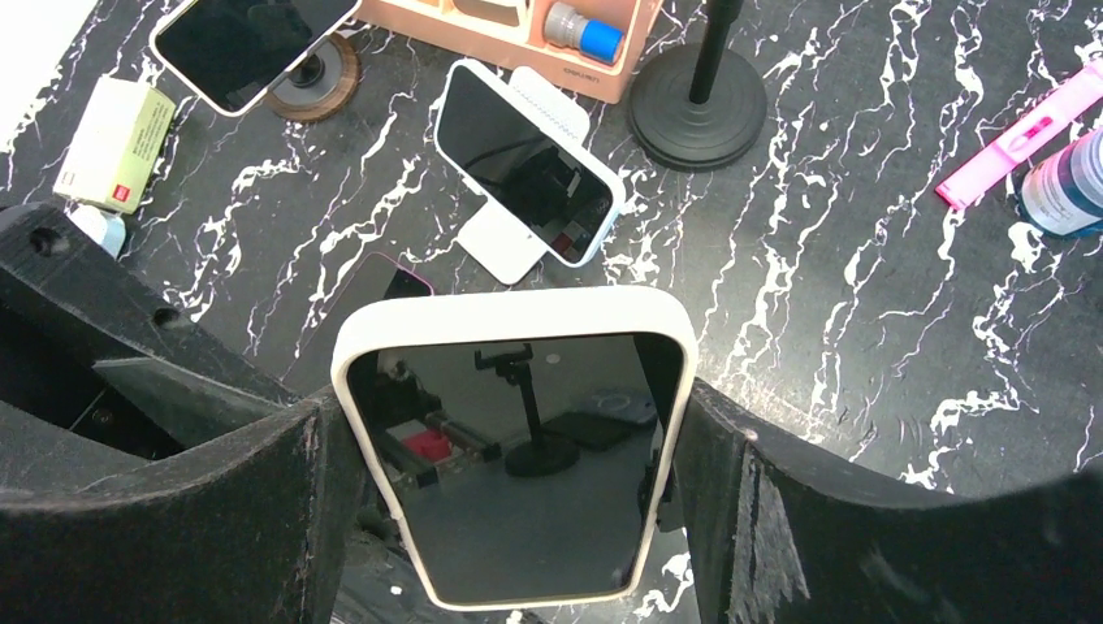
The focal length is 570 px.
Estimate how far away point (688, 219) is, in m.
0.456
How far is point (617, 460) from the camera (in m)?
0.136
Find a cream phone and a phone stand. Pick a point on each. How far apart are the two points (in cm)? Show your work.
Cream phone: at (515, 473), depth ≈ 13.8 cm
Phone stand: at (500, 241), depth ≈ 46.1 cm
Gap in the image plane ≈ 10.6 cm
Depth gap = 46.1 − 13.8 = 32.3 cm
Distance = √(gap in the image plane² + depth gap²) = √(10.6² + 32.3²) = 34.0 cm
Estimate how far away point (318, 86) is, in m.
0.504
